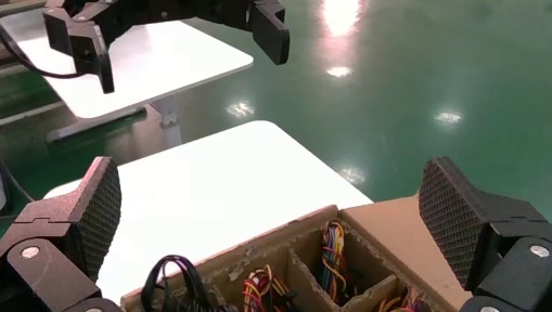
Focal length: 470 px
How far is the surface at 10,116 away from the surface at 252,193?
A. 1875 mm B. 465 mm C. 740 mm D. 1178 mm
A
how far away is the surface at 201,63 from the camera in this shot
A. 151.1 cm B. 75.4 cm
A
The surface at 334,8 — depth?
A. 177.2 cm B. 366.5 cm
B
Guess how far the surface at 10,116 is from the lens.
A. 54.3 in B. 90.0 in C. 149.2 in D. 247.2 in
B
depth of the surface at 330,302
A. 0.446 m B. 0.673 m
A
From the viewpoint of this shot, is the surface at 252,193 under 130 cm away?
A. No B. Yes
B
